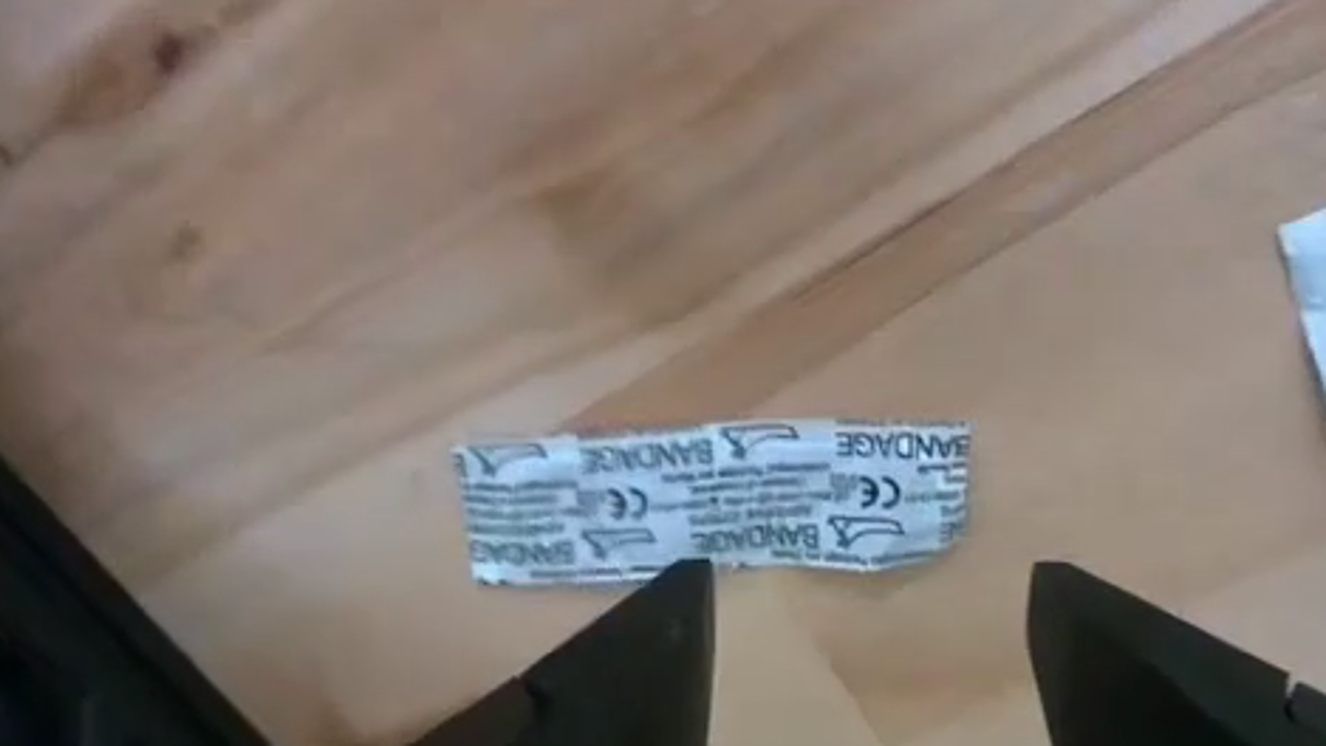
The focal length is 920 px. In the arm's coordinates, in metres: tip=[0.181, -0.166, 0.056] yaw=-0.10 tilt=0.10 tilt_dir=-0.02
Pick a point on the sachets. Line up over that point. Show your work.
Sachets: pixel (716, 498)
Going straight down, the gripper lands at: (813, 457)
Offset right in the image ≈ -0.016 m
Offset up in the image ≈ -0.008 m
Image right, in the arm's axes = (cos(yaw), sin(yaw)) = (cos(-0.10), sin(-0.10)) = (0.995, -0.100)
Image up, in the arm's axes = (-sin(yaw), cos(yaw)) = (0.100, 0.995)
Move = offset right × image right + offset up × image up = -0.016 × (0.995, -0.100) + (-0.008) × (0.100, 0.995) = (-0.017, -0.006) m
Goal = tip + move = (0.181, -0.166) + (-0.017, -0.006) = (0.164, -0.172) m
Distance to move = √((-0.017)² + (-0.006)²) = 0.018 m
Lined up before moving (within 0.02 m)? 0.018 < 0.02, so yes
